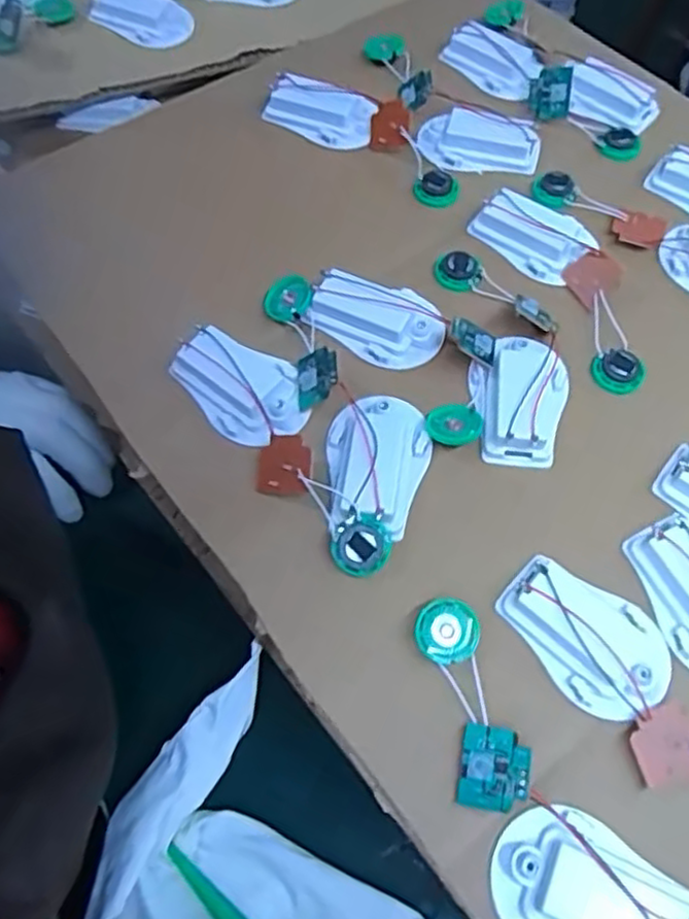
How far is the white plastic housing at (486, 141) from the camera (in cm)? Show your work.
Edges: (417, 132), (540, 156)
Physical span ~ 8.4 cm
Span in the image = sqrt((540 - 417)**2 + (156 - 132)**2) = 125 px
Focal length ~ 710 px
Depth = focal length * physical span / span in the image = 710 * 8.4 / 125 = 47.7 cm
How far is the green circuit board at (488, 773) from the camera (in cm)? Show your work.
Edges: (492, 725), (492, 811)
Physical span ~ 3.6 cm
Span in the image = 811 - 725 = 86 px
Depth = focal length * physical span / span in the image = 710 * 3.6 / 86 = 29.7 cm
